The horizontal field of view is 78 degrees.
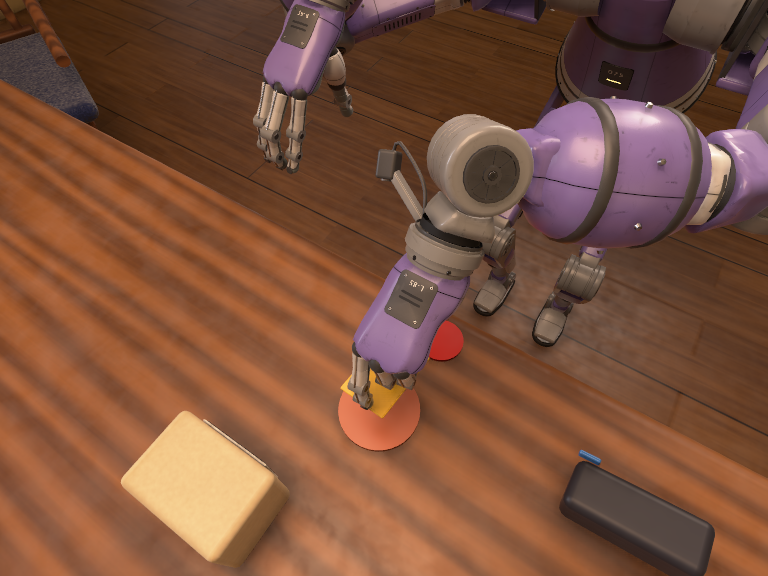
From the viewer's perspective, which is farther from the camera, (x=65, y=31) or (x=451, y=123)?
(x=65, y=31)

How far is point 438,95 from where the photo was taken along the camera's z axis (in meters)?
2.139

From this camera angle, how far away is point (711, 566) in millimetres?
488

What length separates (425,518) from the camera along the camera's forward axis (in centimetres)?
51.9

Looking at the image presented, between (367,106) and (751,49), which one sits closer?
(751,49)

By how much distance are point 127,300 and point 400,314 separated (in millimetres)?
483

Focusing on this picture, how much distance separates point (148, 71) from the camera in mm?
2300

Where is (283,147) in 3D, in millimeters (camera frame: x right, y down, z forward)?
(-415, -580, 1972)

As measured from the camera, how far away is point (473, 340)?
63.7 centimetres

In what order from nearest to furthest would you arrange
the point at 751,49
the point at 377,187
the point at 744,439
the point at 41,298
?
the point at 751,49 → the point at 41,298 → the point at 744,439 → the point at 377,187

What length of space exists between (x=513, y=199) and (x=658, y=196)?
100 millimetres

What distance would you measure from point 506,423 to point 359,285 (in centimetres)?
27.3

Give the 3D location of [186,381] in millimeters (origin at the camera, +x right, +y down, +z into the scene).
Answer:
(-254, 120, 615)

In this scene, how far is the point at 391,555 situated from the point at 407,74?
84.91 inches

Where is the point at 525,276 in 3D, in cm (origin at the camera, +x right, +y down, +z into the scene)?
(47.0, -3.8, 158.6)

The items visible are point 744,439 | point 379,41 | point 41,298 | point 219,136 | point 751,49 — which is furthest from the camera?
point 379,41

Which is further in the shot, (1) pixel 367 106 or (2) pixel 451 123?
(1) pixel 367 106

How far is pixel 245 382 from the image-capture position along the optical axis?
61.2 cm

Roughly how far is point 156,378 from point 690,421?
1350 millimetres

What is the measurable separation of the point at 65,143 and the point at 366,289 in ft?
2.144

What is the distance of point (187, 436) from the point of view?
1.590 ft

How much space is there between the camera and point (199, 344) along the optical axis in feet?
2.112

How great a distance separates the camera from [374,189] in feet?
5.989
